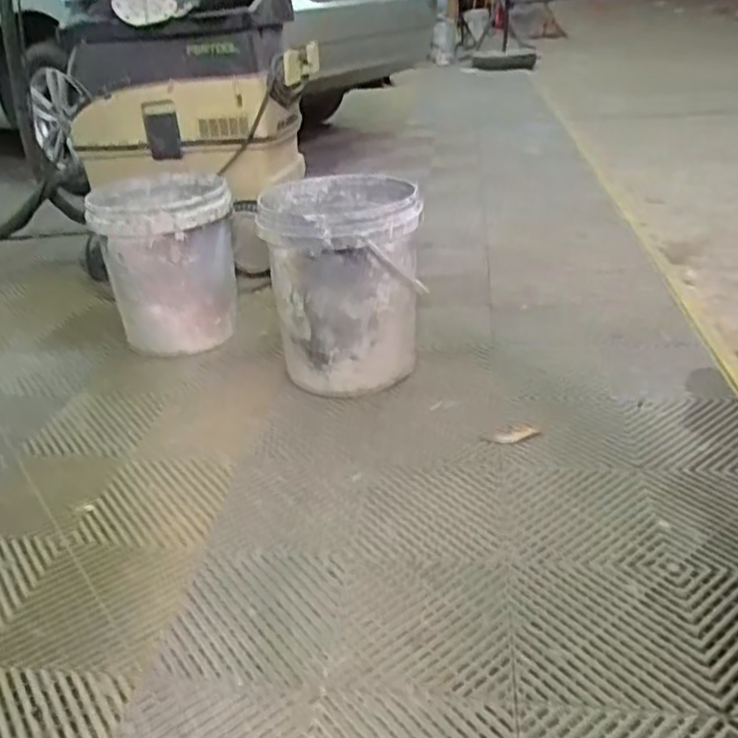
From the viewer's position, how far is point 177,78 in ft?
5.143

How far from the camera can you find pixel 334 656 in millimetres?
788

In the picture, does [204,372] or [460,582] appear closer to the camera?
[460,582]

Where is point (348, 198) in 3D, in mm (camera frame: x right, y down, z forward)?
(-40, -327, 1346)

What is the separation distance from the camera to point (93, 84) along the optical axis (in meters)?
1.578

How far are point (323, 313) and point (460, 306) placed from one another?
506mm

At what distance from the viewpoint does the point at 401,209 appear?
1136 mm

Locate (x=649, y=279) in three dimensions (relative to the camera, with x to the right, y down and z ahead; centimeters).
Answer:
(63.6, -20.2, 159.2)

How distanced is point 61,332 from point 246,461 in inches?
31.23

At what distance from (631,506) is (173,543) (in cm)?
63.1

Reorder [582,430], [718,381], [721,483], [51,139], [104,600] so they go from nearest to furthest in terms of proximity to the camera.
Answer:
[104,600]
[721,483]
[582,430]
[718,381]
[51,139]

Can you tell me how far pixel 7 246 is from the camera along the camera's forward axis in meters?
2.073

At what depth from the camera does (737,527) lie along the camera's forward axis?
36.22 inches

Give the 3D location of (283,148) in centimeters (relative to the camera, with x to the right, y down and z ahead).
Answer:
(-21.6, -55.6, 177.5)

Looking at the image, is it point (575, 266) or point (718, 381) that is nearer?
point (718, 381)

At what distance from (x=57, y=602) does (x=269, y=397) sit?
505mm

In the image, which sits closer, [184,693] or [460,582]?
[184,693]

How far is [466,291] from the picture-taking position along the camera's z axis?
5.527 ft

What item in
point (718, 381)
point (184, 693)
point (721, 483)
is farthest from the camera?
point (718, 381)

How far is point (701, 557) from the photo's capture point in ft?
2.872

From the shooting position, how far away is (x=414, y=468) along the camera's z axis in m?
1.069

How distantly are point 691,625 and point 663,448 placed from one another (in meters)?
0.338

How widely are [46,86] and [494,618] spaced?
2245 millimetres
